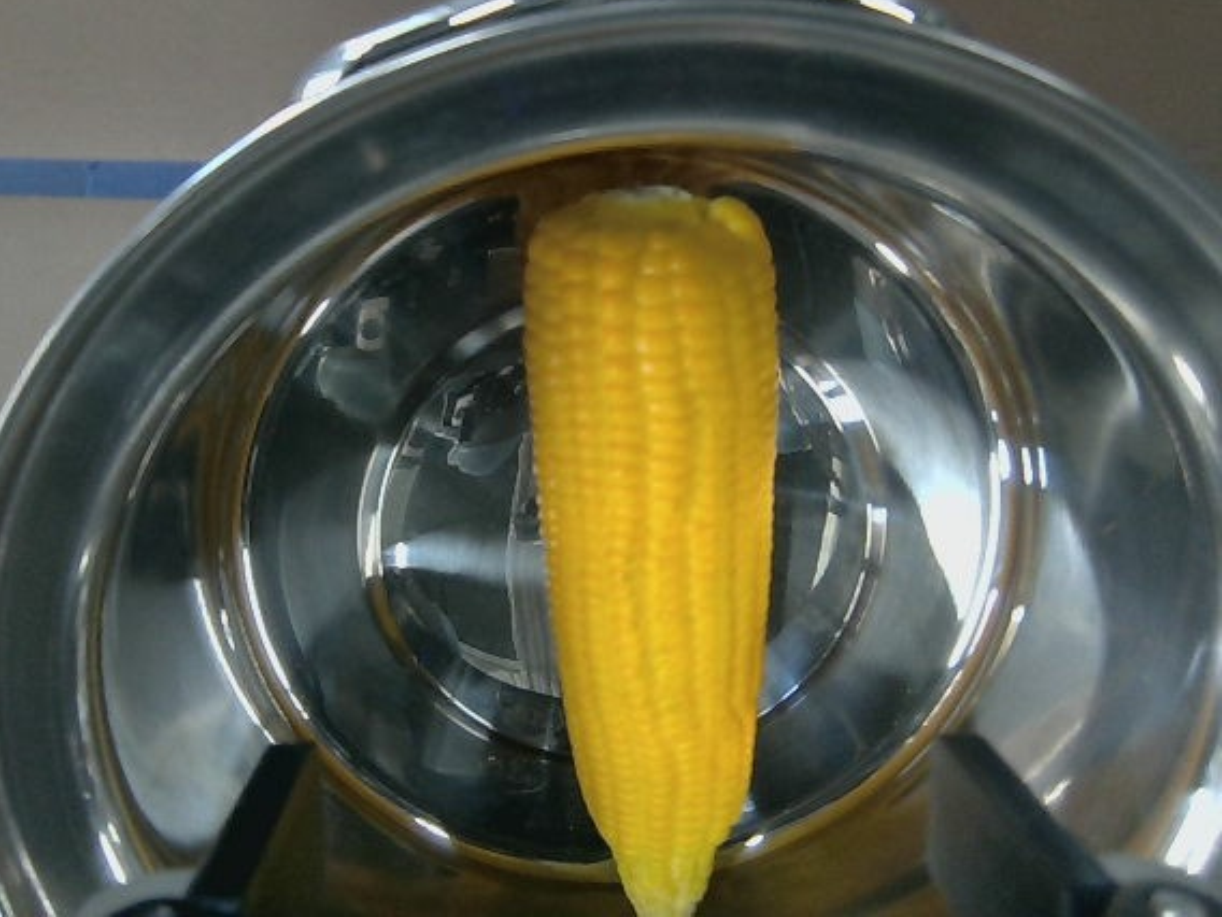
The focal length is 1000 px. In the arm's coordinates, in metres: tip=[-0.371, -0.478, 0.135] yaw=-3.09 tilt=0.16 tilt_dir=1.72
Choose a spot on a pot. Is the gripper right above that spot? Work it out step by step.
Pot: at (248, 528)
Spot straight below the gripper: (596, 628)
Error right in the picture ≈ -0.081 m
Error up in the picture ≈ 0.007 m
Picture right, in the arm's axes = (cos(yaw), sin(yaw)) = (cos(-3.09), sin(-3.09)) = (-0.999, -0.052)
Picture up, in the arm's axes = (-sin(yaw), cos(yaw)) = (0.052, -0.999)
Move = error right × picture right + error up × picture up = -0.081 × (-0.999, -0.052) + 0.007 × (0.052, -0.999) = (0.081, -0.003) m
Target = tip + move = (-0.371, -0.478) + (0.081, -0.003) = (-0.290, -0.481) m
Length of the move = √(0.081² + (-0.003)²) = 0.081 m
Lined up (within 0.02 m)? 0.081 ≥ 0.02, so no
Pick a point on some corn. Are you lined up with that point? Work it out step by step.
Corn: at (650, 304)
Spot straight below the gripper: (596, 628)
Error right in the picture ≈ 0.009 m
Error up in the picture ≈ 0.068 m
Picture right, in the arm's axes = (cos(yaw), sin(yaw)) = (cos(-3.09), sin(-3.09)) = (-0.999, -0.052)
Picture up, in the arm's axes = (-sin(yaw), cos(yaw)) = (0.052, -0.999)
Move = error right × picture right + error up × picture up = 0.009 × (-0.999, -0.052) + 0.068 × (0.052, -0.999) = (-0.005, -0.068) m
Target = tip + move = (-0.371, -0.478) + (-0.005, -0.068) = (-0.376, -0.546) m
Length of the move = √((-0.005)² + (-0.068)²) = 0.068 m
Lined up (within 0.02 m)? 0.068 ≥ 0.02, so no
